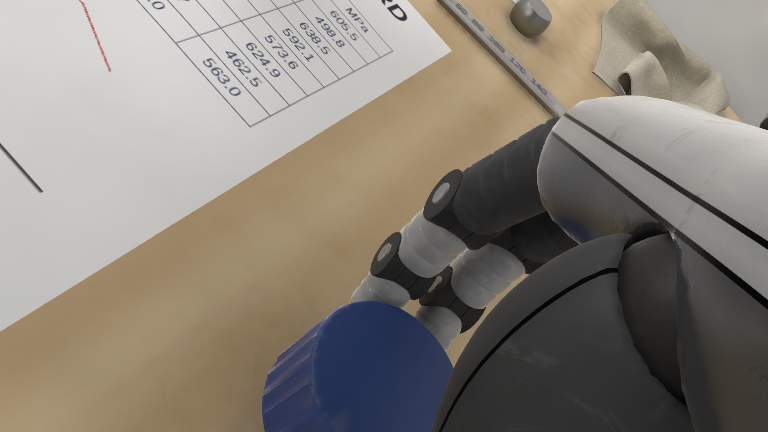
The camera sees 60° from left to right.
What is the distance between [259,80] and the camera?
27.9cm

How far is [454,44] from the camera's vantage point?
398 millimetres

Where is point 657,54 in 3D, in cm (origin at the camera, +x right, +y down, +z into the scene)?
(24.5, -14.5, 59.1)

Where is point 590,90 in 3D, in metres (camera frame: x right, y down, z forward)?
(0.152, -0.092, 0.485)

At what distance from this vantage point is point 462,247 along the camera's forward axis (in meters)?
0.174

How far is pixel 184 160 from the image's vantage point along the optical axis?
23.4 cm

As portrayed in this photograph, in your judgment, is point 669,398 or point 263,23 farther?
point 263,23

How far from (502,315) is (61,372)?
0.134 meters

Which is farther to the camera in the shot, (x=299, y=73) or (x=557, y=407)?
(x=299, y=73)

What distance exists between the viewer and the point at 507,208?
15.2 centimetres

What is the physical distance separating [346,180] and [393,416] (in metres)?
0.135

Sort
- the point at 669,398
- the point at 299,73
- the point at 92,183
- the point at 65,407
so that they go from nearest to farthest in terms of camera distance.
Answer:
the point at 669,398 → the point at 65,407 → the point at 92,183 → the point at 299,73

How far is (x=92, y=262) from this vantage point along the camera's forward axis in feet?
0.641

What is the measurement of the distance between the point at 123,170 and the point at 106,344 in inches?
2.39

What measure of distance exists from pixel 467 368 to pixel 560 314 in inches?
0.70

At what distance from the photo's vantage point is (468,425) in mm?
93

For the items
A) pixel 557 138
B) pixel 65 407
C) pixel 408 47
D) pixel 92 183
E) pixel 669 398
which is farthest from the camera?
pixel 408 47

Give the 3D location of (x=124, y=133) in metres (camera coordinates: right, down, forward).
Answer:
(-0.088, -0.028, 0.225)

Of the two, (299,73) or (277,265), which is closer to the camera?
(277,265)

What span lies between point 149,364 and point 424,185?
158 mm

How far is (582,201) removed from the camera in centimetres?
10.8

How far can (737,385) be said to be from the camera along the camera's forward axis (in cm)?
6.4

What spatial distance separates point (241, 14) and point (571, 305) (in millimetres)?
248
